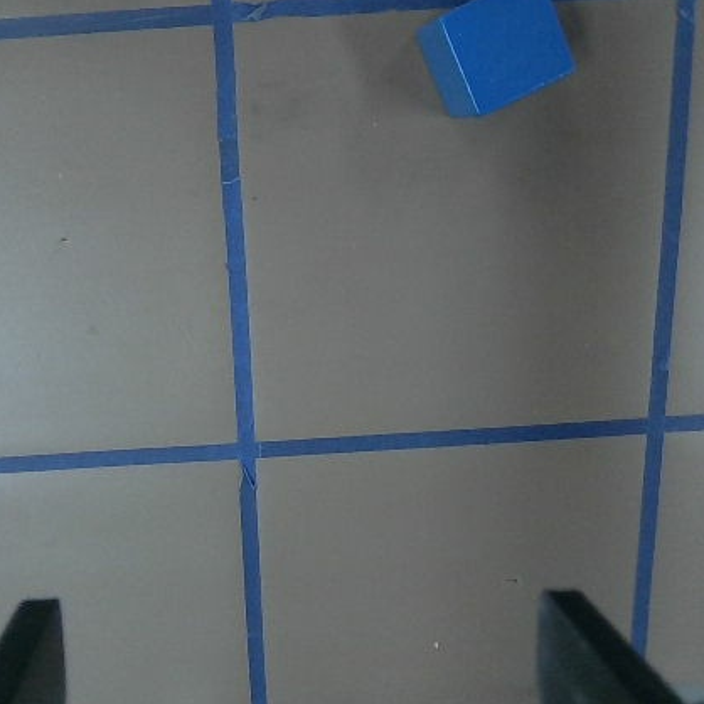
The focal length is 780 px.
Q1. Please work out how wide the blue block is. (in m)
A1. 0.062

Q2. How far back from the lens is the blue block, in m?
A2. 0.353

